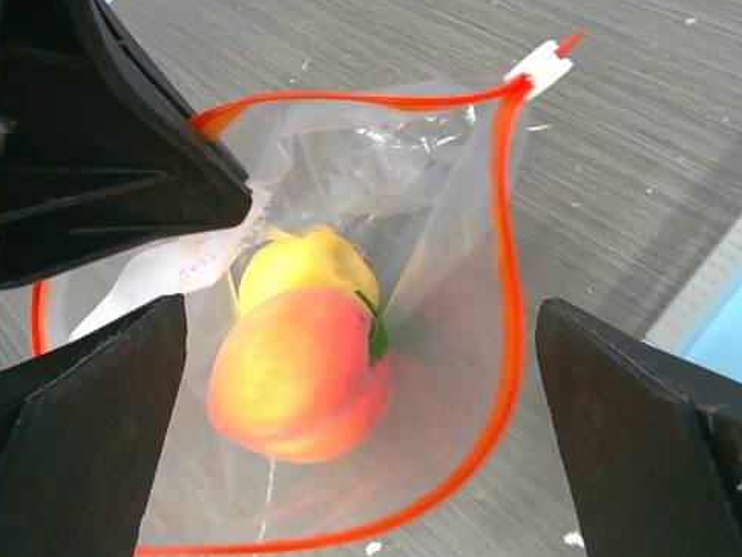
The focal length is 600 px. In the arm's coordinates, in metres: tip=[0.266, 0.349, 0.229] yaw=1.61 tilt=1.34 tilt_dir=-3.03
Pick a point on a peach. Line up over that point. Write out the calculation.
Peach: pixel (299, 392)
Where the gripper would land: (480, 431)
Error right in the image ≈ -0.052 m
Error up in the image ≈ -0.001 m
Image right, in the arm's axes = (cos(yaw), sin(yaw)) = (cos(1.61), sin(1.61)) = (-0.039, 0.999)
Image up, in the arm's axes = (-sin(yaw), cos(yaw)) = (-0.999, -0.039)
Move = error right × image right + error up × image up = -0.052 × (-0.039, 0.999) + (-0.001) × (-0.999, -0.039) = (0.003, -0.052) m
New position = tip + move = (0.266, 0.349) + (0.003, -0.052) = (0.269, 0.297) m
Distance to move = √(0.003² + (-0.052)²) = 0.052 m
Lined up to begin with (within 0.02 m)? 0.052 ≥ 0.02, so no
